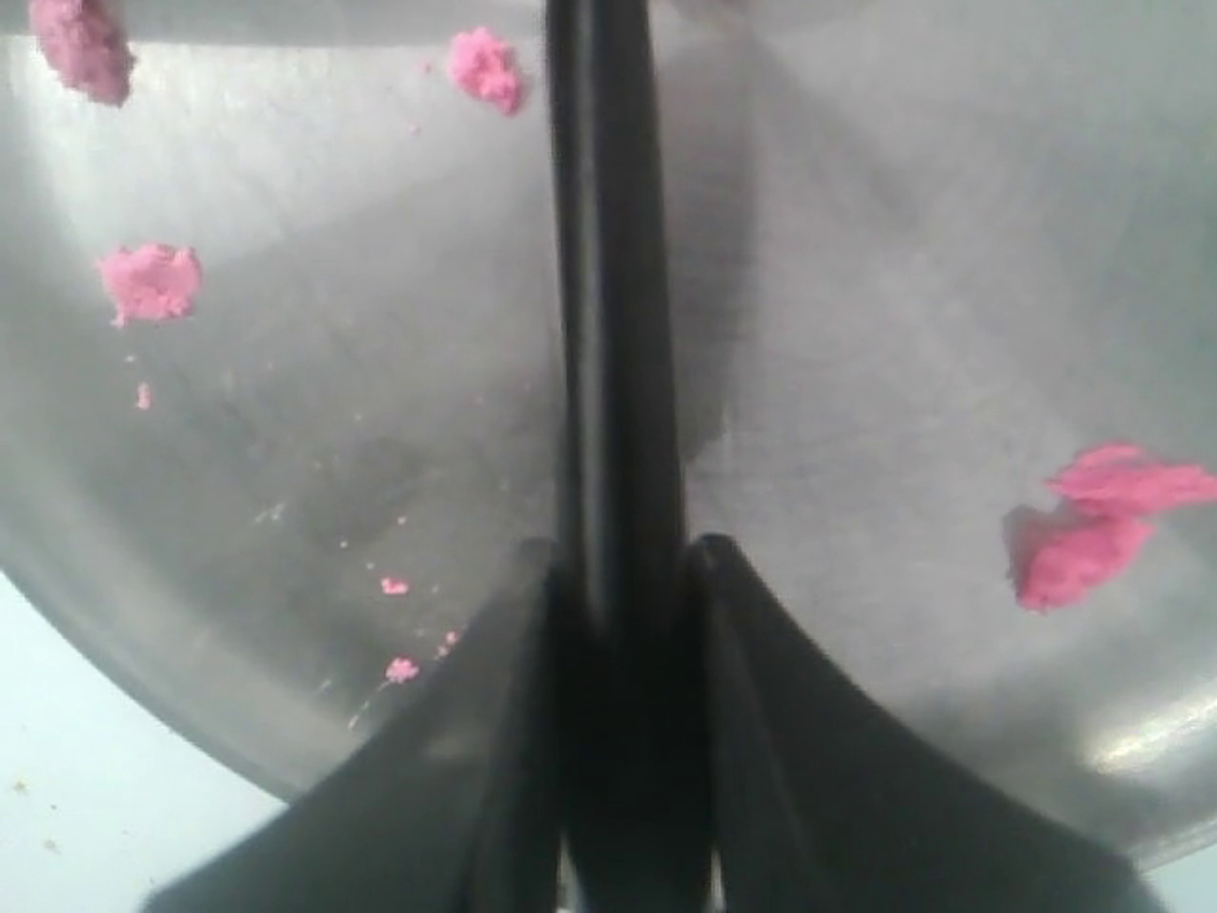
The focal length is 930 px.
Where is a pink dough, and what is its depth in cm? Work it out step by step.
Position in the image: (82, 38)
Endpoints: (44, 53), (130, 53)
Apparent size = 130 − 44 = 86 px
Physical size ≈ 1.2 cm
Distance = focal length × physical size ÷ apparent size = 930 × 1.2 ÷ 86 = 13.0 cm
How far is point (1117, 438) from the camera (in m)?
0.134
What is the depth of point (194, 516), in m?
0.145
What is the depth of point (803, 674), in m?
0.086
